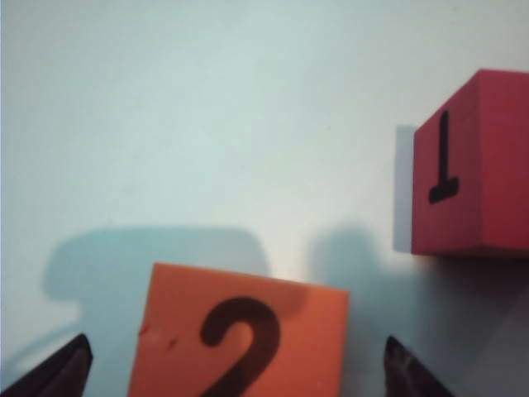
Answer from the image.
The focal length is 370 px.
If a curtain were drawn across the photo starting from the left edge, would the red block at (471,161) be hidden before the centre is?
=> No.
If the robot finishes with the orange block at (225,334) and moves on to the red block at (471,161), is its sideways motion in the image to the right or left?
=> Right.
